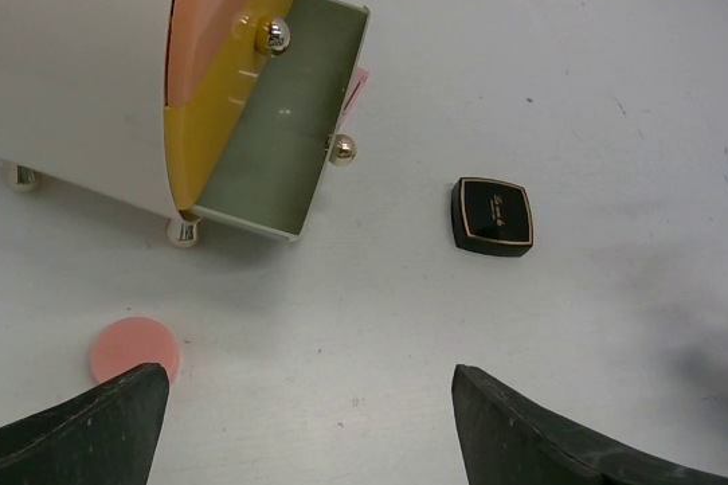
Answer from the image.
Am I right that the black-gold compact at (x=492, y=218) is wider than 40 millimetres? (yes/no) yes
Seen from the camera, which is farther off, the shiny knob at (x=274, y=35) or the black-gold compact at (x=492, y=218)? That would be the black-gold compact.
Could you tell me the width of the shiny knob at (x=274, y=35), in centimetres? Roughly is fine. Best guess: 2 centimetres.
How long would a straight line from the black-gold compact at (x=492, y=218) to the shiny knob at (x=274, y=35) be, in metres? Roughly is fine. I'd say 0.23 metres.
